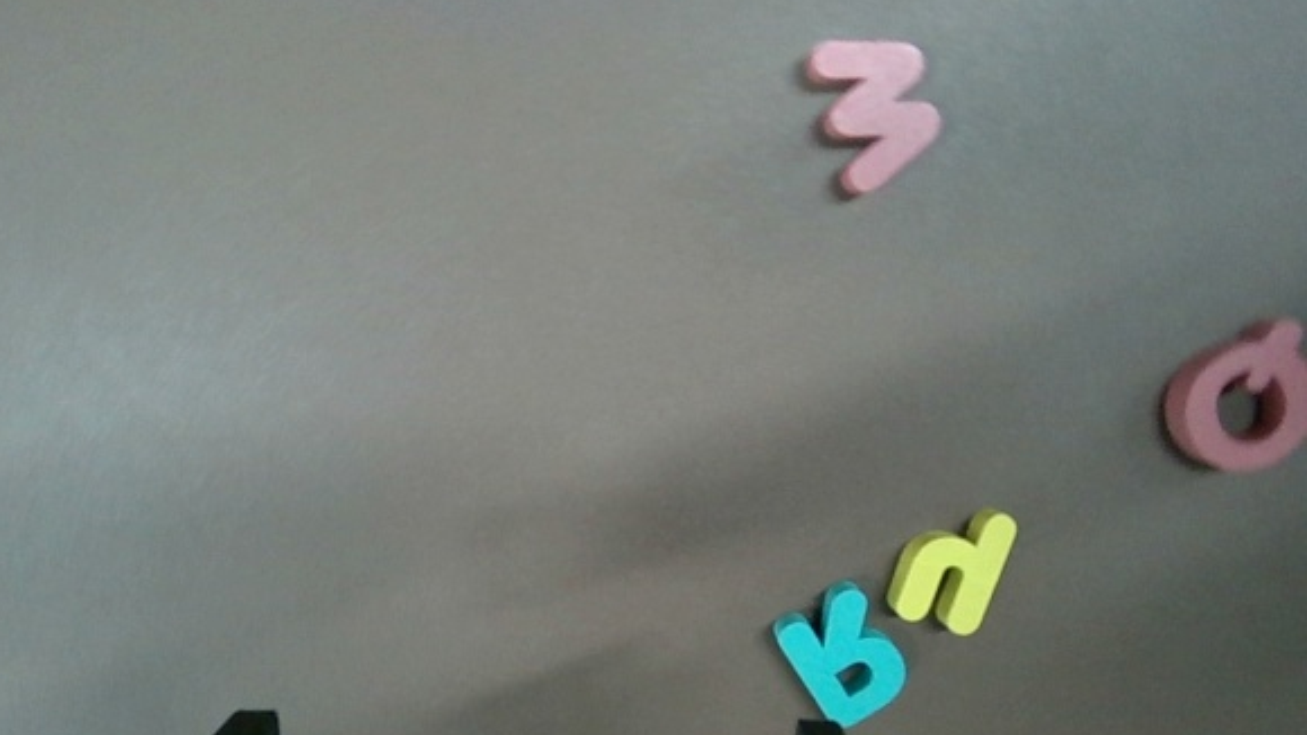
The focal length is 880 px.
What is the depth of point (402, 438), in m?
0.23
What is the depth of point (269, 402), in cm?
22.4
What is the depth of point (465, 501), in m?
0.23
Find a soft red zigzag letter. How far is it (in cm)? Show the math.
Location: (884, 71)
Edge pixels: (858, 41), (898, 172)
Size in the image = √((898 - 858)² + (172 - 41)²) = 137 px
Real size ≈ 3.2 cm
Depth = focal length × real size / size in the image = 880 × 3.2 / 137 = 20.6 cm
